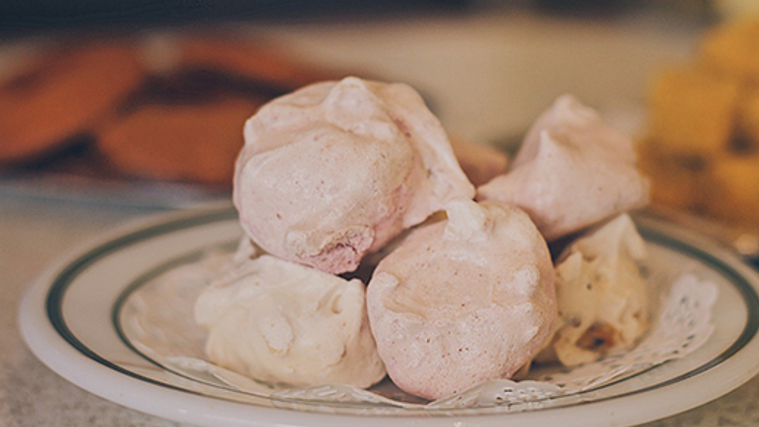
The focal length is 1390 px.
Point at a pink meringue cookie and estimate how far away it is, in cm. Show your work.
Location: (342, 171)
Opposite edges: (234, 201), (448, 142)
Apparent size = √((448 − 234)² + (201 − 142)²) = 222 px
Physical size ≈ 5.1 cm
Depth = focal length × physical size / apparent size = 1390 × 5.1 / 222 = 31.9 cm
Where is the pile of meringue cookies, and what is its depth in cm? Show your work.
Location: (423, 244)
Opposite edges: (234, 258), (638, 240)
Apparent size = √((638 − 234)² + (258 − 240)²) = 404 px
Physical size ≈ 9.3 cm
Depth = focal length × physical size / apparent size = 1390 × 9.3 / 404 = 32.0 cm
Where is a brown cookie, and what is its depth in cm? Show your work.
Location: (179, 139)
Opposite edges: (100, 149), (242, 132)
Apparent size = √((242 − 100)² + (149 − 132)²) = 143 px
Physical size ≈ 5.1 cm
Depth = focal length × physical size / apparent size = 1390 × 5.1 / 143 = 49.6 cm
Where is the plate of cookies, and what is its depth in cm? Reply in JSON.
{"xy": [405, 287], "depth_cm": 30.9}
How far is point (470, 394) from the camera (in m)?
0.301
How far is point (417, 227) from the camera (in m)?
0.330
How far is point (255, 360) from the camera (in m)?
0.324
